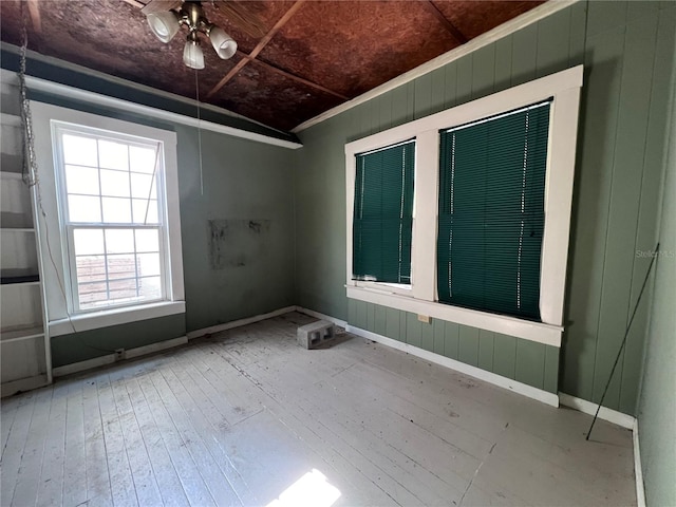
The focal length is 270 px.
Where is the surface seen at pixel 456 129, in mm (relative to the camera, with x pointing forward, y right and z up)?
(2480, 1102, 1151)

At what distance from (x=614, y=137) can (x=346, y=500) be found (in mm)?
2754

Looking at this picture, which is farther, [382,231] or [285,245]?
[285,245]

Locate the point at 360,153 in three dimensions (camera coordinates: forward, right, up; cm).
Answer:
(330, 28, 123)

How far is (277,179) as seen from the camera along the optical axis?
420 cm

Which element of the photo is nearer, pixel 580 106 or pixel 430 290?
pixel 580 106

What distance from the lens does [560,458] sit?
1592mm

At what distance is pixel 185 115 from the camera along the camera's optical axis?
3127 millimetres

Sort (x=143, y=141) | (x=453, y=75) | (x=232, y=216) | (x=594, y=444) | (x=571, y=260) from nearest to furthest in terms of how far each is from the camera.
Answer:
(x=594, y=444) → (x=571, y=260) → (x=453, y=75) → (x=143, y=141) → (x=232, y=216)

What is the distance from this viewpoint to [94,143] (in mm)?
2717

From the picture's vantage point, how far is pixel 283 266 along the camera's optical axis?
14.4 ft

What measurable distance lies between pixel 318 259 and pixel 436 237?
6.38 ft

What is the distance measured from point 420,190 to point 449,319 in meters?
1.32

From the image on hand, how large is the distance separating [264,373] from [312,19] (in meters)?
3.05

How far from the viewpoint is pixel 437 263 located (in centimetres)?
268

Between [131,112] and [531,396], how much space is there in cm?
471

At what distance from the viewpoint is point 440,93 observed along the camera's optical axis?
2.60 m

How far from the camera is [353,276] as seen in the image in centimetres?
352

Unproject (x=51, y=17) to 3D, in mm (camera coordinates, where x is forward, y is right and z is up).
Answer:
(2078, -2228, 1834)

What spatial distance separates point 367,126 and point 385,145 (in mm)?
453

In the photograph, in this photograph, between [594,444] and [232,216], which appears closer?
[594,444]

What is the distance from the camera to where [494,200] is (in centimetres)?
229

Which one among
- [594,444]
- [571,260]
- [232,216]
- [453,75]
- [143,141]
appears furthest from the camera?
[232,216]
